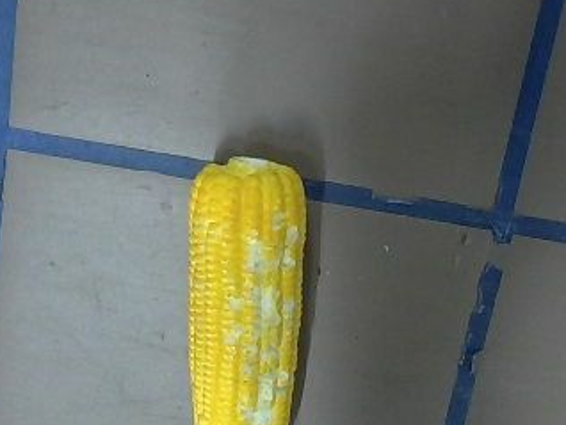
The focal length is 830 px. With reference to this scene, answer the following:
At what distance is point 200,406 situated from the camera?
0.373m

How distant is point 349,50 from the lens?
36.9 centimetres

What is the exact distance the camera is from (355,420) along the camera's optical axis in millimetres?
416

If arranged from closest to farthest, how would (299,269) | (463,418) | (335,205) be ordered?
(299,269), (335,205), (463,418)

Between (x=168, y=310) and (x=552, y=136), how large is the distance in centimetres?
19.9

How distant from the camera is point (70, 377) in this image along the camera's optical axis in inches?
16.31

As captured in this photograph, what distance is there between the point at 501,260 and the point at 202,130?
0.505 feet

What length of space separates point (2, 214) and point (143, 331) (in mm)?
88

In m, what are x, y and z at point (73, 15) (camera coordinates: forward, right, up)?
(0.368, -0.093, 0.088)

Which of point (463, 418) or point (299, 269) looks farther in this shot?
point (463, 418)

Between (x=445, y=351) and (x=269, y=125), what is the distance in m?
0.141

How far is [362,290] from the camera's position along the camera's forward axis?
1.307 feet

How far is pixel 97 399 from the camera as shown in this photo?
0.417 meters

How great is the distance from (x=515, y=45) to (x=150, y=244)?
192 millimetres

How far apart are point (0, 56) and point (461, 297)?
0.242 metres

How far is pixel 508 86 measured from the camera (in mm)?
370

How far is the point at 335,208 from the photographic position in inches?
15.29

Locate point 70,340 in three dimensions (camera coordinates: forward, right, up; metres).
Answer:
(0.409, -0.105, -0.063)

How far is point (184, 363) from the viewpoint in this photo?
411mm

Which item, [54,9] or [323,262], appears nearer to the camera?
[54,9]

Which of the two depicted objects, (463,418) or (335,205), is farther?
(463,418)

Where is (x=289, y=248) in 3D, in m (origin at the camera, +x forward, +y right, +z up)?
(0.351, 0.003, -0.015)

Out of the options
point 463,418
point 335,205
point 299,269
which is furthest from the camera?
point 463,418
